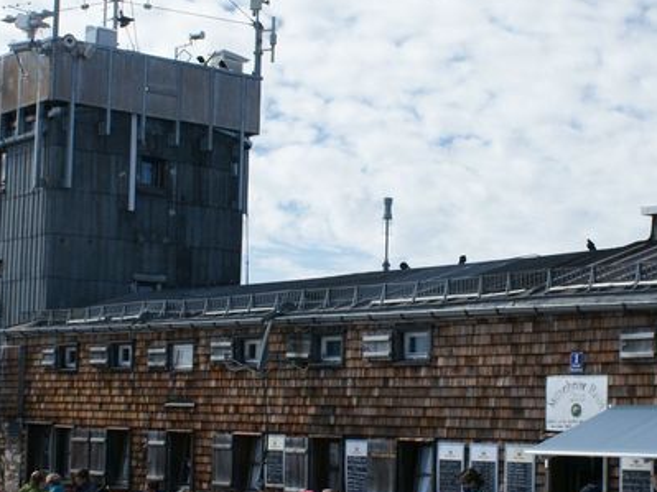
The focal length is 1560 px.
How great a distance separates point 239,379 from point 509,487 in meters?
7.78

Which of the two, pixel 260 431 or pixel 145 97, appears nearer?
pixel 260 431

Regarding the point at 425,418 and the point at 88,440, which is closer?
the point at 425,418

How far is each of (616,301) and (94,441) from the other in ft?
52.1

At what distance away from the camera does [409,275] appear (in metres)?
32.1

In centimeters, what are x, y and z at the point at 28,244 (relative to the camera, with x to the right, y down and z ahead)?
(-790, -5, 4180)

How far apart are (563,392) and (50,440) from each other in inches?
673

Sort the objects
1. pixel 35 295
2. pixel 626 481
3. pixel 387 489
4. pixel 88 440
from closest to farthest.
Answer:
pixel 626 481 → pixel 387 489 → pixel 88 440 → pixel 35 295

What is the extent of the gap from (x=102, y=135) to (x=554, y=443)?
23303mm

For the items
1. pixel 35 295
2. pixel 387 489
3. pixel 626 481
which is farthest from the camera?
pixel 35 295

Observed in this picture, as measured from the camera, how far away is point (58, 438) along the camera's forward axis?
36.5m

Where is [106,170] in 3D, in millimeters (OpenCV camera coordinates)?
(-5940, -2031, 42211)

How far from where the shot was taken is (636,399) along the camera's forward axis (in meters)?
21.9

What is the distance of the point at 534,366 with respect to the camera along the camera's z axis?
23457 millimetres

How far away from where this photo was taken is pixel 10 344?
38610 mm

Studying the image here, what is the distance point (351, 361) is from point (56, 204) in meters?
16.3

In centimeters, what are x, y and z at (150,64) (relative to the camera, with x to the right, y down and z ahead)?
(-488, -498, 4322)

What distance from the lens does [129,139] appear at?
140 feet

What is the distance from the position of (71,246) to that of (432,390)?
18276 millimetres

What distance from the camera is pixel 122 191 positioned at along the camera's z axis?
4248 cm

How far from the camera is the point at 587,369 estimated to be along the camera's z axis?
888 inches

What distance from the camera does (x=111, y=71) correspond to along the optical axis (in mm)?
42406

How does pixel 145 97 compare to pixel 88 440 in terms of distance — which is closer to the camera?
pixel 88 440
